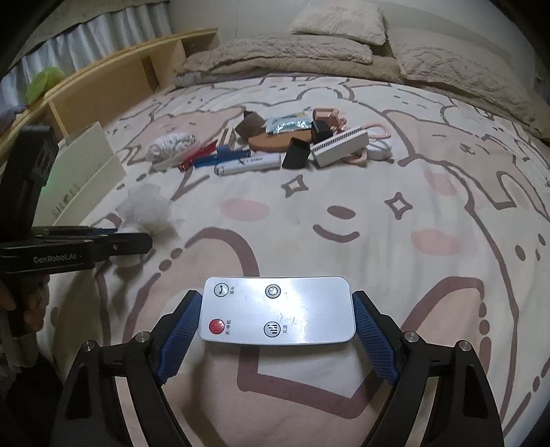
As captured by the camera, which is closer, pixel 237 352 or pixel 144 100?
pixel 237 352

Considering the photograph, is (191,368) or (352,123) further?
(352,123)

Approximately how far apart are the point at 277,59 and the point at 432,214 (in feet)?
2.46

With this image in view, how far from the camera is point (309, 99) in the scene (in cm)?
37.6

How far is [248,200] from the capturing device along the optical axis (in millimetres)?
197

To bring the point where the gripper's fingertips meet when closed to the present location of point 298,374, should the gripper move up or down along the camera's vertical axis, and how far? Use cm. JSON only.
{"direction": "down", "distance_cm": 3.9}

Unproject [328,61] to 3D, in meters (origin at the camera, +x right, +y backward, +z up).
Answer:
(0.175, -0.525, 0.601)

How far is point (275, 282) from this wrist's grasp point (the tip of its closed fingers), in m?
0.02

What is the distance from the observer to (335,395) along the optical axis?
88 mm

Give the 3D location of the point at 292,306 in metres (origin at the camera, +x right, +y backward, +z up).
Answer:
(0.008, -0.104, -0.035)

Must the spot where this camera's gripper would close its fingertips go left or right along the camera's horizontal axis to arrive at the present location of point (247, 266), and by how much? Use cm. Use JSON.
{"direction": "left", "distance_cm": 2.2}

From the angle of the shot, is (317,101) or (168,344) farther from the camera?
(317,101)

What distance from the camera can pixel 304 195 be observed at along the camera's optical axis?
7.50 inches

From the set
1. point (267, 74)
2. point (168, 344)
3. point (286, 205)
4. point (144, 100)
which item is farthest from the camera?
point (144, 100)

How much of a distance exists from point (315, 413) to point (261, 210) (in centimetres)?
15.9

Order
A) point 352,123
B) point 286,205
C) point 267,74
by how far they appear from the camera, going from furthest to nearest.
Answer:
1. point 267,74
2. point 352,123
3. point 286,205

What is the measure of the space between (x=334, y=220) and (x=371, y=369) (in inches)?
4.48

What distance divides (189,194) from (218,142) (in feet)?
0.31

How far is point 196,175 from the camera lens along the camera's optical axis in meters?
0.25

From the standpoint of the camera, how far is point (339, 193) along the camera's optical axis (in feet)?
0.61

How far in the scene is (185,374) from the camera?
0.340 feet

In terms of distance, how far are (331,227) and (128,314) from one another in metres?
0.18

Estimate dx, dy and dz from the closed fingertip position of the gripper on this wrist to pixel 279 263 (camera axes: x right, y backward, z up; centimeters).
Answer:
(0.0, -2.0, 1.8)

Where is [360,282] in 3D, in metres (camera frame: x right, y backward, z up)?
(0.054, -0.129, -0.030)

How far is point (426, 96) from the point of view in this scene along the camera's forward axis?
15.17 inches

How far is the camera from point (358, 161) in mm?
206

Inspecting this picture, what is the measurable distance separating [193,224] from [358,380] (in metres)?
0.18
